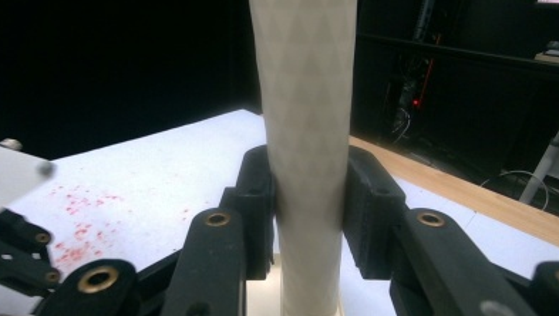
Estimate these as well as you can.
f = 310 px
The handle at x=307, y=120 is at a depth of three inches.
Along the camera's viewing axis, point x=404, y=170 is seventeen inches out.
From where the picture was taken, point x=205, y=292 is about two inches away.
As far as I can tell, point x=0, y=204 is five inches from the camera.
Measured from the camera, point x=285, y=161 is three inches away.
In the real scene, the handle at x=307, y=120 and point x=145, y=312 are separated by two inches, point to point.
The depth of point x=379, y=22 is fifty-eight inches.
From the lens, point x=215, y=64 is about fifty inches away.
